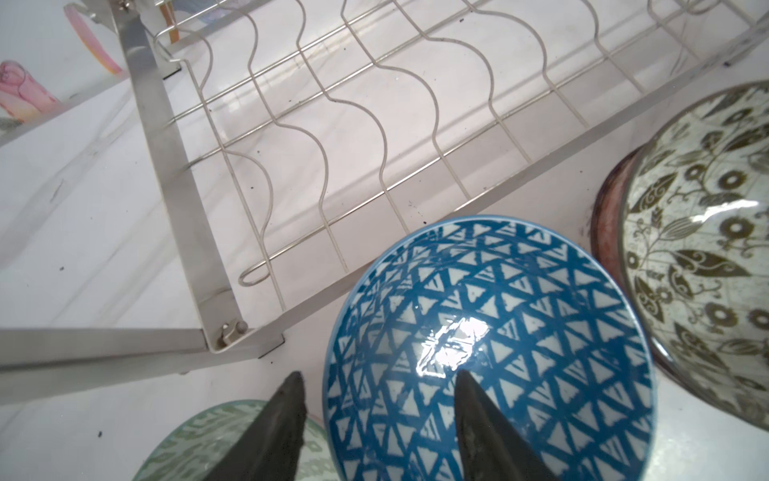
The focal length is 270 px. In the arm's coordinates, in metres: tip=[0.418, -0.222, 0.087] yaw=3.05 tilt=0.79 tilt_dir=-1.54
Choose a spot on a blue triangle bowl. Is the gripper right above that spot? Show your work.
Blue triangle bowl: pixel (499, 333)
Going straight down, the gripper lands at: (388, 373)
Offset right in the image ≈ 0.055 m
Offset up in the image ≈ 0.016 m
Image right, in the arm's axes = (cos(yaw), sin(yaw)) = (cos(3.05), sin(3.05)) = (-0.996, 0.091)
Image up, in the arm's axes = (-sin(yaw), cos(yaw)) = (-0.091, -0.996)
Move = offset right * image right + offset up * image up = 0.055 * (-0.996, 0.091) + 0.016 * (-0.091, -0.996) = (-0.056, -0.011) m
New position = tip + move = (0.418, -0.222) + (-0.056, -0.011) = (0.362, -0.233) m
Distance to move = sqrt((-0.056)^2 + (-0.011)^2) = 0.057 m
Lined up (within 0.02 m)? 0.057 >= 0.02, so no
